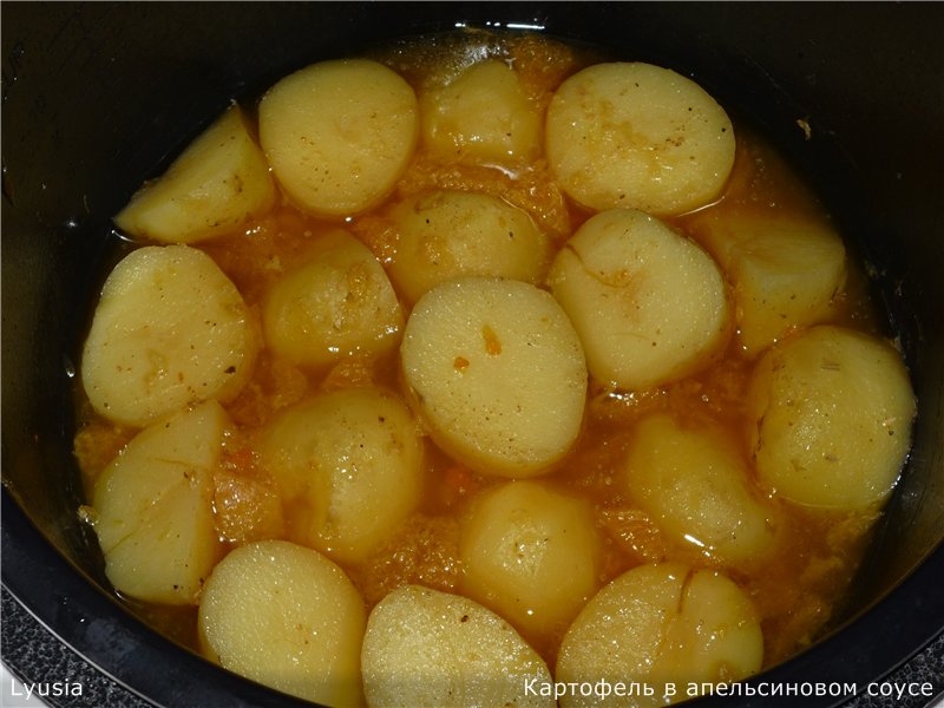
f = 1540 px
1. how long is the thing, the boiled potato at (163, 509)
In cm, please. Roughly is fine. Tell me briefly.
The physical length of the boiled potato at (163, 509) comes to roughly 5 cm.
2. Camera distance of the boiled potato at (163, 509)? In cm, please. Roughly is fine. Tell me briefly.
The camera is separated from the boiled potato at (163, 509) by 40 cm.
